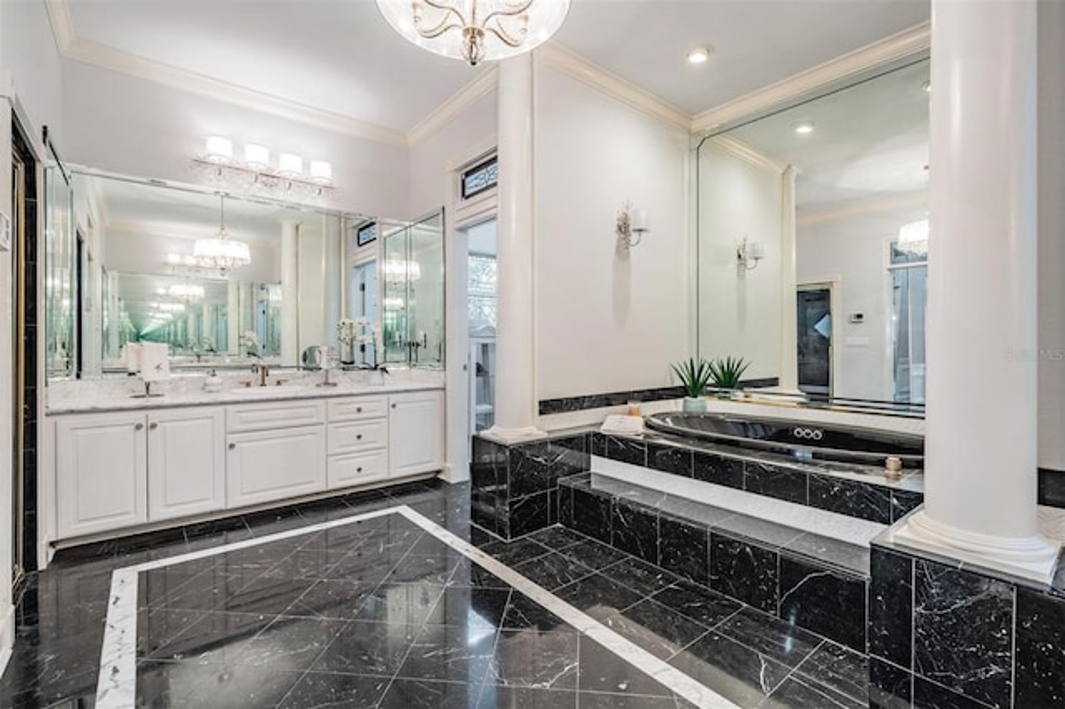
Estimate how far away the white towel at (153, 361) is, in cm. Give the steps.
Edge pixels: (153, 342), (153, 380)
Real size ~ 23.5 cm
Apparent size = 380 - 342 = 38 px
Focal length ~ 510 px
Depth = focal length * real size / apparent size = 510 * 23.5 / 38 = 315.4 cm
